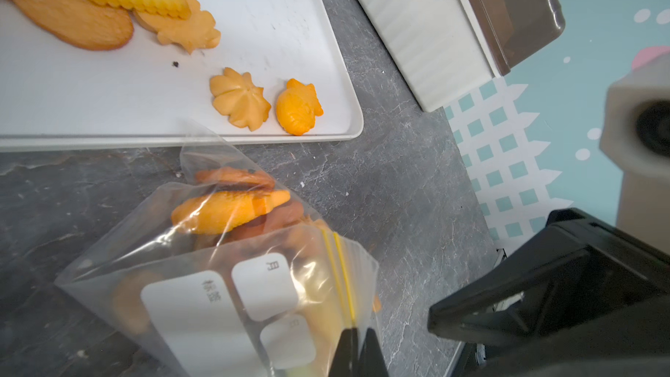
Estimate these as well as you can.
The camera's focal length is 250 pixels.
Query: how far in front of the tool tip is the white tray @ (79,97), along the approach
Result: 6.7 cm
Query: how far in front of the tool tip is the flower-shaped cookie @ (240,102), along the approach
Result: 12.4 cm
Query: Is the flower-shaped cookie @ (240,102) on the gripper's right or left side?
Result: left
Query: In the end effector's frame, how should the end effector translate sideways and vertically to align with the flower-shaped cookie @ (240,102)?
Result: left by 8.1 cm and up by 6.9 cm
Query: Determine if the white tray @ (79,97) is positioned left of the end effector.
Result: yes
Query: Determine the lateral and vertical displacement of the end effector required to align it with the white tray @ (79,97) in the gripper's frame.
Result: left by 13.5 cm and up by 7.7 cm
